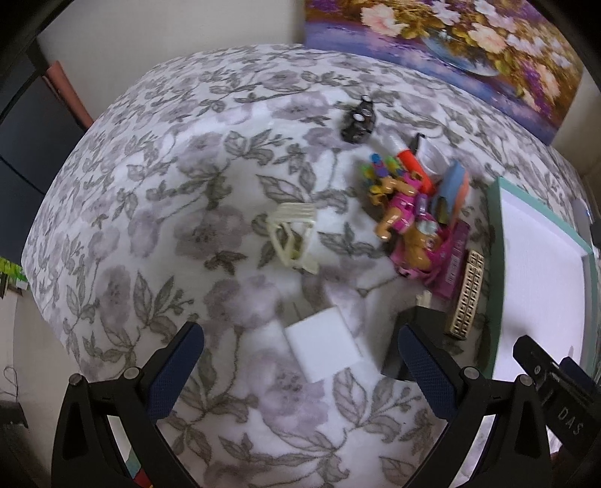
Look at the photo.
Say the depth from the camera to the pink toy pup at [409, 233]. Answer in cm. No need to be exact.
16 cm.
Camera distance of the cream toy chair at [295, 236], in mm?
195 mm.
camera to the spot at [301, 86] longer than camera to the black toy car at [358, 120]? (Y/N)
Y.
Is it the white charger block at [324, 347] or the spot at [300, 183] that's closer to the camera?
The white charger block at [324, 347].
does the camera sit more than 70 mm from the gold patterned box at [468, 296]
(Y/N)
Y.
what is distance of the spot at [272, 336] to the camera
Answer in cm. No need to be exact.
17 cm.
